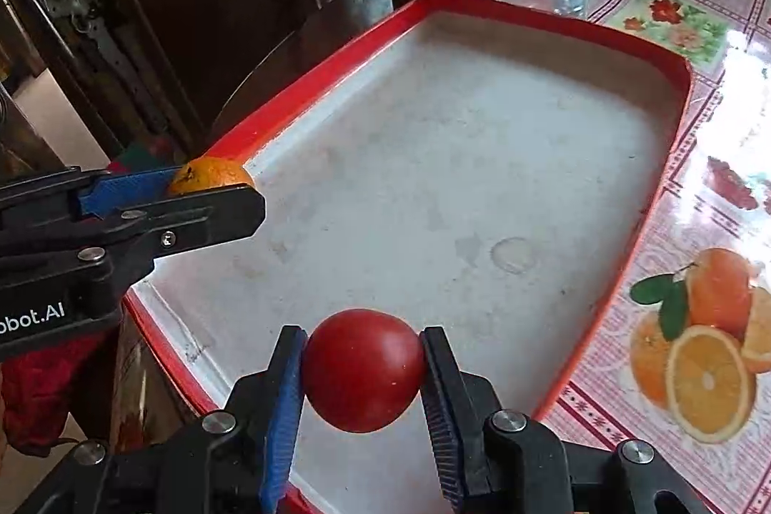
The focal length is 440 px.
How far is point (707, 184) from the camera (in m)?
0.177
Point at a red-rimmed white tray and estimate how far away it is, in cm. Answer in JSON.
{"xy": [464, 170], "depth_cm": 21.8}
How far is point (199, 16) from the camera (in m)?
1.019
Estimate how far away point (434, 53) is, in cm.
29.3
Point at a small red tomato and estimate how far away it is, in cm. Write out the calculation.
Pixel: (361, 364)
Opposite edges: (303, 351), (418, 389)
Span in the image = sqrt((418 - 303)^2 + (389 - 351)^2) = 121 px
Actual span ≈ 3.0 cm
Depth = focal length * actual span / span in the image = 440 * 3.0 / 121 = 10.9 cm
